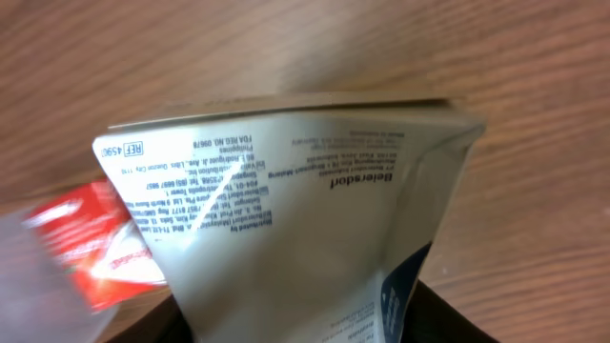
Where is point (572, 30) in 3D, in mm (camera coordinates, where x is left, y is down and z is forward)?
(-156, -80, 177)

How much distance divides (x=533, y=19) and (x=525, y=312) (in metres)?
0.21

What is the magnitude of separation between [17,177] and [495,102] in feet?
1.14

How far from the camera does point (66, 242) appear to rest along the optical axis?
214mm

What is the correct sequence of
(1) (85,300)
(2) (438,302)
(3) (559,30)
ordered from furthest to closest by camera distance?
(1) (85,300)
(3) (559,30)
(2) (438,302)

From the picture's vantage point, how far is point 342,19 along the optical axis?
0.605 ft

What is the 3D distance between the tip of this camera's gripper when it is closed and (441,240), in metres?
0.17

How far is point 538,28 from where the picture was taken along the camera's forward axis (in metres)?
0.18

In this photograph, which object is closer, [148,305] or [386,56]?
[386,56]

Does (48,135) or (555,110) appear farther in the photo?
(48,135)

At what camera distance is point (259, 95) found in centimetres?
20.3

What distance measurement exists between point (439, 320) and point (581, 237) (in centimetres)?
23.2

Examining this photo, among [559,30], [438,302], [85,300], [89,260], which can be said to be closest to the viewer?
[438,302]

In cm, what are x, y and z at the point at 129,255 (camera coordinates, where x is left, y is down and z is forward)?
(12.0, 6.0, 21.4)

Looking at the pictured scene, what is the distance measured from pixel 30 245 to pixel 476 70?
348 millimetres

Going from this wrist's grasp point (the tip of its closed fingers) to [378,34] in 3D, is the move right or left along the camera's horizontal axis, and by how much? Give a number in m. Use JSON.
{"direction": "right", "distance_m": 0.046}

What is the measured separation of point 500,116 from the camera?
0.20m

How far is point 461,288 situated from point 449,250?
3.7cm

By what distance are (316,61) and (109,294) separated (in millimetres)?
223

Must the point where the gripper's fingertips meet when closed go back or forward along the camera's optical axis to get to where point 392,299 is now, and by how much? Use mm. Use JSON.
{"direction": "back", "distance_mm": 20}

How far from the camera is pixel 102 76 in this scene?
207 mm

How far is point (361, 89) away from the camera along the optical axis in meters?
0.20

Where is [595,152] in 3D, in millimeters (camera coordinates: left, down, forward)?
(-189, -11, 198)

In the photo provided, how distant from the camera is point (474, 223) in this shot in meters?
0.22

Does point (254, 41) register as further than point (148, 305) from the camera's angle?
No

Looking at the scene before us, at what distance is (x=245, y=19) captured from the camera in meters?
0.19

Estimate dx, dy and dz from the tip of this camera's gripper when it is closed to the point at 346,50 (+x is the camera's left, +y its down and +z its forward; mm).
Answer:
(-27, -109, 95)
